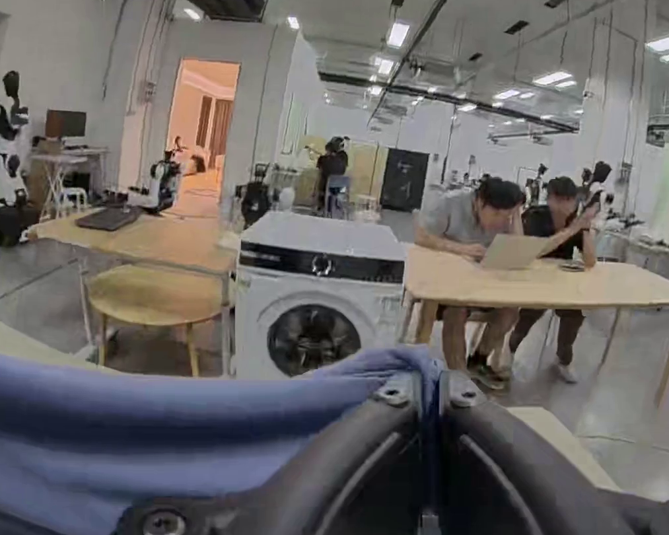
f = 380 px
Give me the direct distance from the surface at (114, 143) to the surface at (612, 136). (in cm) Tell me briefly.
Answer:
Measured point to point, the surface at (114, 143) and the surface at (612, 136) are 807.1 cm apart.
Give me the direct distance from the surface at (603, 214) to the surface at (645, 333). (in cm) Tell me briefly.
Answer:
Measured point to point, the surface at (603, 214) and the surface at (645, 333) are 139.7 cm apart.
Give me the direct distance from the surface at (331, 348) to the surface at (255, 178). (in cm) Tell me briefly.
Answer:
Measured point to point, the surface at (331, 348) and the surface at (255, 178) are 167.4 cm apart.
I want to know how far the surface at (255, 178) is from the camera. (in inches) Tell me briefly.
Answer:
The estimated depth of the surface at (255, 178) from the camera is 105.5 in.
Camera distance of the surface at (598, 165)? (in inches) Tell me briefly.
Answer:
The range from the camera to the surface at (598, 165) is 125.8 in.
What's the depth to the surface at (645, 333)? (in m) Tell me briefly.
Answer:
From where the picture was taken, the surface at (645, 333) is about 2.636 m away.
